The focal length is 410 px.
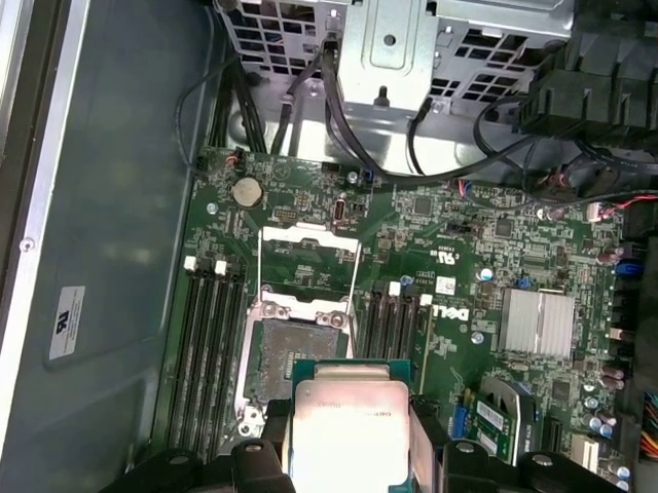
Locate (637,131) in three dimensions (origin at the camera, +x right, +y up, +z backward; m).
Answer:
(0.169, 0.064, -0.219)

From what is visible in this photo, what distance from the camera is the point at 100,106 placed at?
0.560 feet

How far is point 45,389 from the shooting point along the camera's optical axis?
0.537ft

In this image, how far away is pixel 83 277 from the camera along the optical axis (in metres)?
0.179

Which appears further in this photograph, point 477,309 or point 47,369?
point 477,309

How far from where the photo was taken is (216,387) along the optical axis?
27.6 centimetres

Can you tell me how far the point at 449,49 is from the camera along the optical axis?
23.9 cm

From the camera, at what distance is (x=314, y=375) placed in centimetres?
15.2

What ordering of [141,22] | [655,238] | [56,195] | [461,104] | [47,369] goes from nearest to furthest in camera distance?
[56,195] → [47,369] → [141,22] → [655,238] → [461,104]

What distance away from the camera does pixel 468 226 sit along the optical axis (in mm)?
283

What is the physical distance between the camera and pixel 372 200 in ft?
0.941

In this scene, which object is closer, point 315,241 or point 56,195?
point 56,195

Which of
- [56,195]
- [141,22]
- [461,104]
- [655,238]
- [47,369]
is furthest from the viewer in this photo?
[461,104]

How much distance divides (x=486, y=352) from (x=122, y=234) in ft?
0.782

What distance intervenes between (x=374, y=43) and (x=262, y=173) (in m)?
0.118

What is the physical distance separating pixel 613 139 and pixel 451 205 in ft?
0.327

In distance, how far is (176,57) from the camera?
0.239m

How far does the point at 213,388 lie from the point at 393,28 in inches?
9.69

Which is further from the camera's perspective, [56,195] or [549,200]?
[549,200]

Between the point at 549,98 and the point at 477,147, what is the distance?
0.088 metres

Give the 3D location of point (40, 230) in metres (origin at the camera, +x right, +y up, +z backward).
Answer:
(-0.095, 0.007, -0.135)

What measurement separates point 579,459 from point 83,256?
31.8 centimetres

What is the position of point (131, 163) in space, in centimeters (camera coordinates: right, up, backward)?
(-9.9, 4.4, -20.5)
